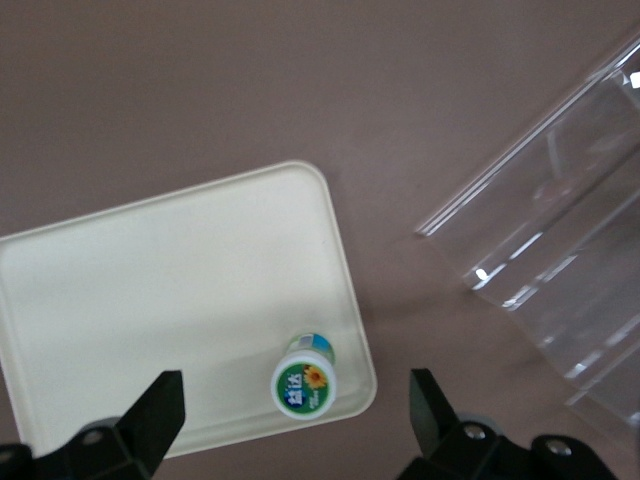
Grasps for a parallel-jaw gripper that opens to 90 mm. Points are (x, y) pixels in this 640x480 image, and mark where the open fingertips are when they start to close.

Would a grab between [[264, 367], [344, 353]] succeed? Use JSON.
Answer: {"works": true}

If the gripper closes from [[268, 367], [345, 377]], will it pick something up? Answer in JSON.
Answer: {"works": true}

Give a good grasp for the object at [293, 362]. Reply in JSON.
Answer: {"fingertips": [[266, 363], [347, 384]]}

